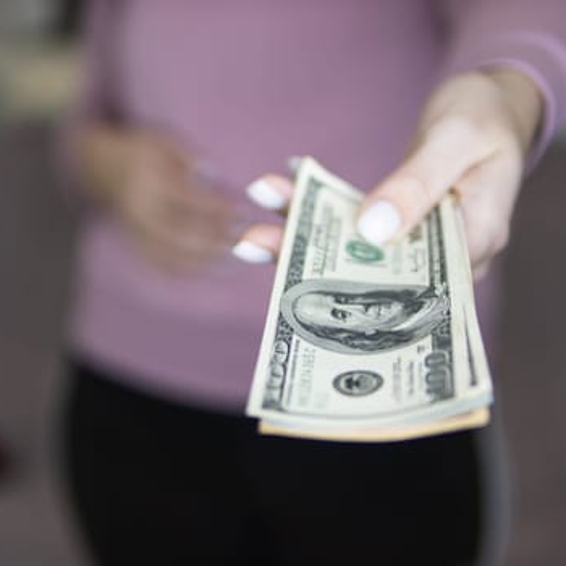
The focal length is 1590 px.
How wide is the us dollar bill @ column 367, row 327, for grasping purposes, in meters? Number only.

0.074

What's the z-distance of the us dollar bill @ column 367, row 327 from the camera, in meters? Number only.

0.530

